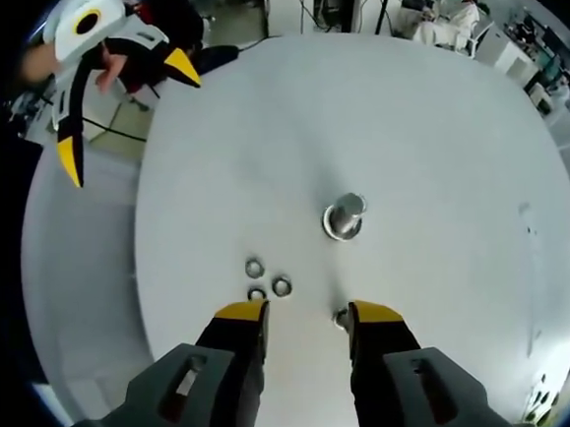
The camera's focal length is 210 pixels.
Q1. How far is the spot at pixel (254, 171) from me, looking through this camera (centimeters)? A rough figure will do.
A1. 23 centimeters

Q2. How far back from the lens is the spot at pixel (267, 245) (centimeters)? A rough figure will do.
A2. 20 centimeters

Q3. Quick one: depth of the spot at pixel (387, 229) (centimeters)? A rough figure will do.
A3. 19 centimeters

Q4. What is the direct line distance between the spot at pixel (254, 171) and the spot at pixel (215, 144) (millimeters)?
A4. 70 millimeters

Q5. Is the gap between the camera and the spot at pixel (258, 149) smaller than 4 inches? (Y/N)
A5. N

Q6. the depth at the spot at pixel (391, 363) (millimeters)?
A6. 48 millimeters

